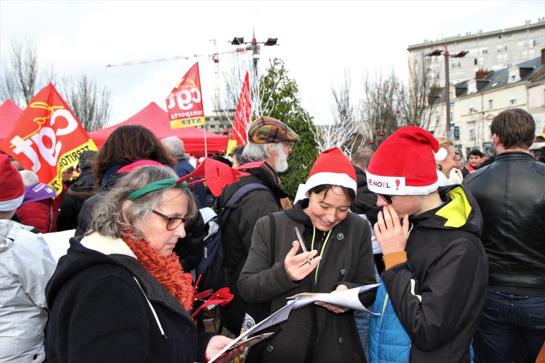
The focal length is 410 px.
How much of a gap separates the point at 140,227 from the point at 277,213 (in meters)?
1.05

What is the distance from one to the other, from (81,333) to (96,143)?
10.8 meters

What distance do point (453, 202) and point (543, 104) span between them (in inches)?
1879

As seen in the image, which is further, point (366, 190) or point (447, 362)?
point (366, 190)

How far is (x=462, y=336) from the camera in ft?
6.43

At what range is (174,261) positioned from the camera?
2.10m

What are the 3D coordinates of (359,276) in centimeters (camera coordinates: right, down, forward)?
(56, 61, 262)

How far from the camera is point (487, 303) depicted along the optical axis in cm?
308

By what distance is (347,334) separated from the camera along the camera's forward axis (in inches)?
96.3

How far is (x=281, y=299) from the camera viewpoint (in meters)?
2.48

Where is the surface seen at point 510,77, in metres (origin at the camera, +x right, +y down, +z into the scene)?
(27.34, -12.02, 47.22)

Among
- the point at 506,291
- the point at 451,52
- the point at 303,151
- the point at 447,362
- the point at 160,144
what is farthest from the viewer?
the point at 451,52

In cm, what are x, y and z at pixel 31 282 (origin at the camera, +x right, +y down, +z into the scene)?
(-138, 58, 235)

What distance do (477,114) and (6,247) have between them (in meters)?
55.3

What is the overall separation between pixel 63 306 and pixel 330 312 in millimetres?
1492

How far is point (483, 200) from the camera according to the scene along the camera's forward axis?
10.1 ft

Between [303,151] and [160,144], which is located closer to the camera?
[160,144]

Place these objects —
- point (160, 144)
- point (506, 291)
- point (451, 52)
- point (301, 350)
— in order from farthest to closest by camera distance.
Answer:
point (451, 52), point (160, 144), point (506, 291), point (301, 350)

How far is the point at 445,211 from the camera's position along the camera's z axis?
6.88ft

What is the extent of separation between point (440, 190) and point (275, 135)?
1866mm

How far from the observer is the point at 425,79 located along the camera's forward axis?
27.2 meters

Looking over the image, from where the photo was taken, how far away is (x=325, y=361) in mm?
2330

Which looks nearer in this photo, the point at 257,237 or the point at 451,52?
the point at 257,237
